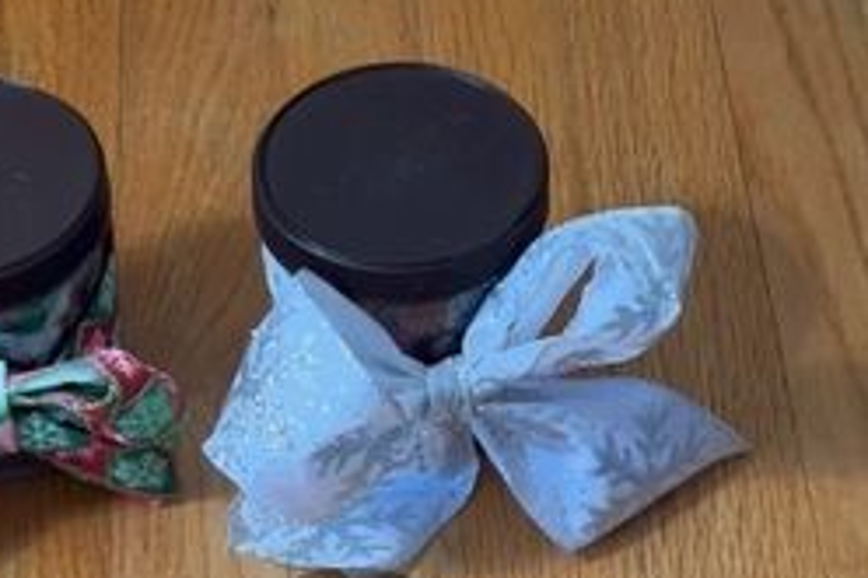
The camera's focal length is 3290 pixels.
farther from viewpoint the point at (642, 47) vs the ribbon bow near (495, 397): The point at (642, 47)
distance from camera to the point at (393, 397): 88.6 cm
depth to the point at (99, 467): 91.5 cm
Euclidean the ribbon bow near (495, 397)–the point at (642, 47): 19.8 cm
